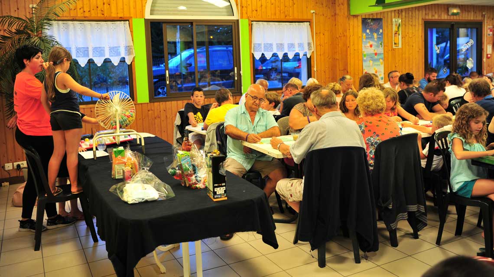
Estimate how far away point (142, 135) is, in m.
4.586
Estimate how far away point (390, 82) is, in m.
7.115
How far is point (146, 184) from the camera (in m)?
2.404
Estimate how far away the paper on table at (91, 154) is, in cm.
352.3
